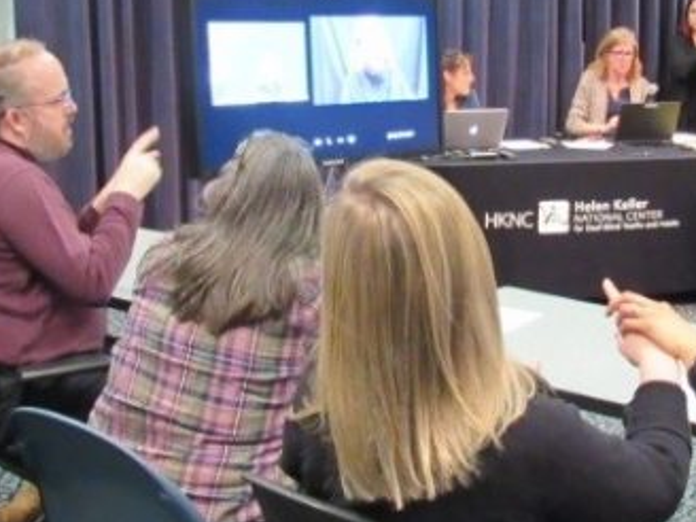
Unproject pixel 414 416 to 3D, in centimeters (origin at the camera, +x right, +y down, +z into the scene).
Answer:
(7, 17, 139)

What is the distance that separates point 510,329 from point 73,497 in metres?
0.98

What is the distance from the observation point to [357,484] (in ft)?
4.64

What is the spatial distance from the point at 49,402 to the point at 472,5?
14.2 feet

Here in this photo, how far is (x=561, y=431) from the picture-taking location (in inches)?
55.1

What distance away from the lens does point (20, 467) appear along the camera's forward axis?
8.21 ft

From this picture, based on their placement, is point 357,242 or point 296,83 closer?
point 357,242

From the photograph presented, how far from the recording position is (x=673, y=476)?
149cm

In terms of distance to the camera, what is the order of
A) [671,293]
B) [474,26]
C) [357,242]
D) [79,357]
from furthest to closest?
[474,26], [671,293], [79,357], [357,242]

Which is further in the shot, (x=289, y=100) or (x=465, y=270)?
(x=289, y=100)

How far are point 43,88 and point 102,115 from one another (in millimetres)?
3070

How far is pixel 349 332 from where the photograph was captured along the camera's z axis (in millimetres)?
1414

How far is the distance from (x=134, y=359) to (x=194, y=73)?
159cm

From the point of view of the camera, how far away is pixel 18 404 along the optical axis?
8.39 ft

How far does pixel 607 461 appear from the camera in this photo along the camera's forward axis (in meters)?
1.42

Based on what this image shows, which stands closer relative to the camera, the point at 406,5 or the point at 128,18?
the point at 406,5

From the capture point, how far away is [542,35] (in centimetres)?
664

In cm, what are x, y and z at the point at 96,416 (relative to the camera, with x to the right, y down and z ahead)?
(-40, 25, 209)

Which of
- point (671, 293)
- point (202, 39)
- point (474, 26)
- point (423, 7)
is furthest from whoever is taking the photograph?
point (474, 26)

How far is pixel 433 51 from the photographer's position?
4174 mm

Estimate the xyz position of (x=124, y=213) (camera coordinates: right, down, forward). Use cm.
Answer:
(-45, -10, 268)

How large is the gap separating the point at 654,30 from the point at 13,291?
5192 mm

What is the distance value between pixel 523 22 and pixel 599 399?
481 centimetres
